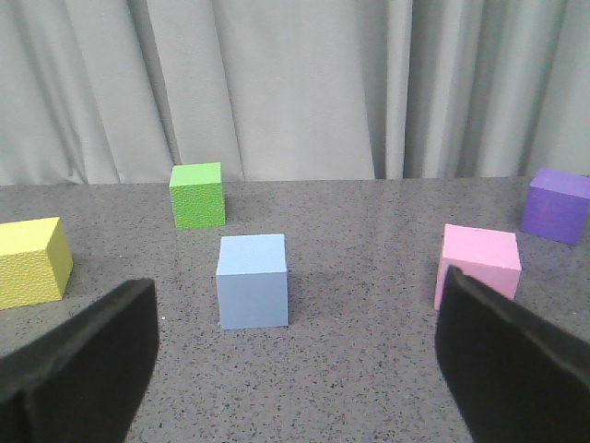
In a photo editor, should I drag the yellow cube located at (x=35, y=256) left or right to bring it horizontally closer to the purple cube located at (x=558, y=200)?
(a) right
(b) left
a
To wedge a folded napkin into the gap between the yellow cube located at (x=35, y=256) and the green cube located at (x=195, y=184), which side of the green cube located at (x=195, y=184) should it go against, from the camera's view: right or left?
(a) right
(b) left
b
If a printed copy of the photo were rotated by 180 degrees twice, where would the purple cube located at (x=558, y=200) be, right or left?
(a) left
(b) right
b
If this image were split down the middle into two tiles, which tile would lack the green cube located at (x=195, y=184), right or left?
(a) left
(b) right
b
If you index the photo as a matrix with rows counted from the top, does the yellow cube located at (x=35, y=256) sit in a later row than the green cube located at (x=195, y=184)?
(a) no
(b) yes
b
